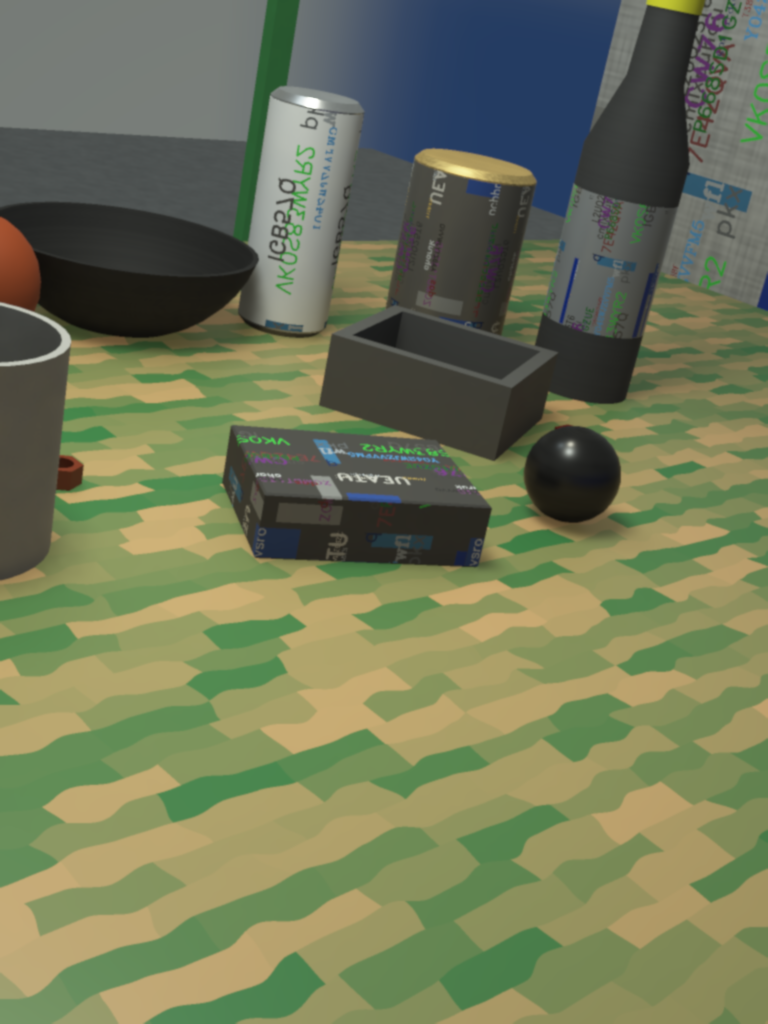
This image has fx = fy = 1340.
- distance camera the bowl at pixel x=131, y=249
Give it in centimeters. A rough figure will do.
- About 80cm.
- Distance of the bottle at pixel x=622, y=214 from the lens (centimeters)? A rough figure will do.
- About 73cm.
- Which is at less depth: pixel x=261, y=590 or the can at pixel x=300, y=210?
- Pixel x=261, y=590.
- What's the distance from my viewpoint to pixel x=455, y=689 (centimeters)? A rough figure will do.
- About 44cm.
